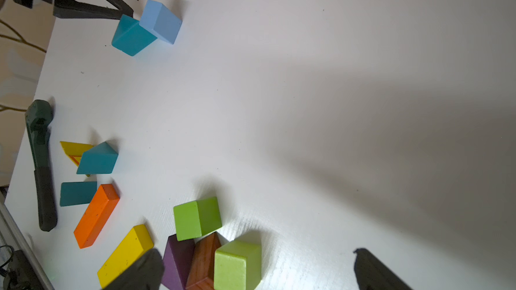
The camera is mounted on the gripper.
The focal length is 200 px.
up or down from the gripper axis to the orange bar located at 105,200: down
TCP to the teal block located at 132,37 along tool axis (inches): 8.5
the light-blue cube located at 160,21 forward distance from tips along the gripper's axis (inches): 7.6
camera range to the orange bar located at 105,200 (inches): 9.9
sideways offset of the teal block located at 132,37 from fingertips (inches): left by 6.0
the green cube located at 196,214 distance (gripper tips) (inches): 3.5
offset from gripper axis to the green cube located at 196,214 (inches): left by 1.9 / down by 1.4
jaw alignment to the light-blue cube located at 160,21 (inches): left by 4.2 / up by 4.4
